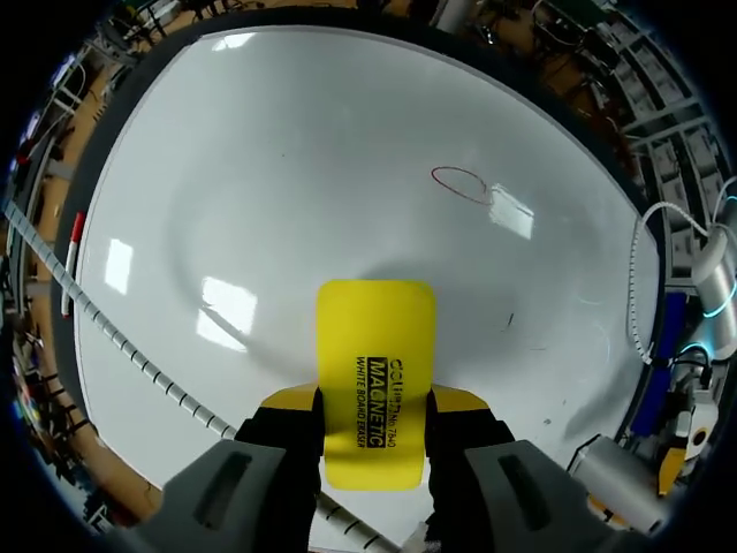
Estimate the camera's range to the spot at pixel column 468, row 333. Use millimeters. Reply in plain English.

The distance from the camera to the spot at pixel column 468, row 333 is 163 millimeters.

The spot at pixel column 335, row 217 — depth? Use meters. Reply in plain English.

Measured from the camera, the spot at pixel column 335, row 217 is 0.152 meters away.

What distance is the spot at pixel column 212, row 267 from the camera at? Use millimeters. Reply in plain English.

Looking through the camera, the spot at pixel column 212, row 267 is about 141 millimeters away.

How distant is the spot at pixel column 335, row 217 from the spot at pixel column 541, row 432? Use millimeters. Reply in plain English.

The distance separating the spot at pixel column 541, row 432 and the spot at pixel column 335, row 217 is roughly 291 millimeters.

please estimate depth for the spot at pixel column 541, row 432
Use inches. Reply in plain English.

The spot at pixel column 541, row 432 is at a depth of 7.0 inches.

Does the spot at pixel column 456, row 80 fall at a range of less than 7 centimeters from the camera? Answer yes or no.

No.

